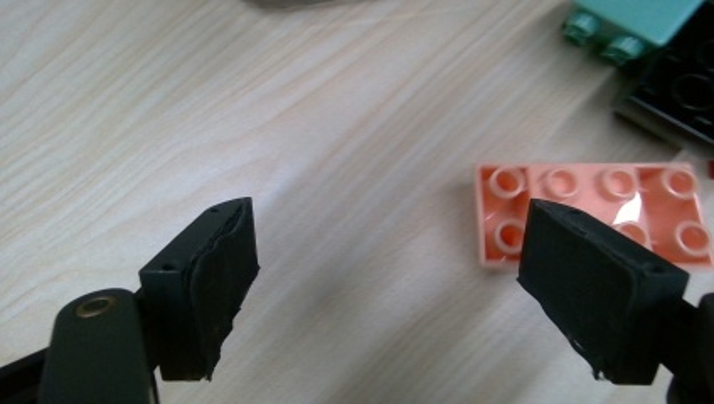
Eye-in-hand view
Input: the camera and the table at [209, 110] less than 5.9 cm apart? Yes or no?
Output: no
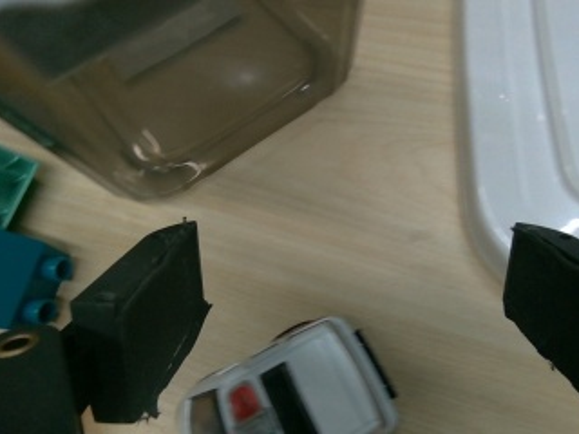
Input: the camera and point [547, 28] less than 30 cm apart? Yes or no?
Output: yes
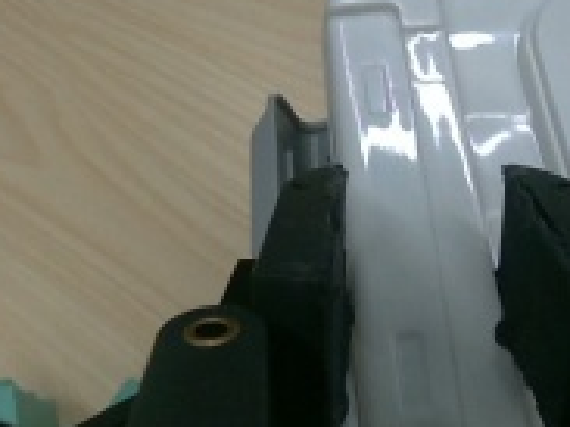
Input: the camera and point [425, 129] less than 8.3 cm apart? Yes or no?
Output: no
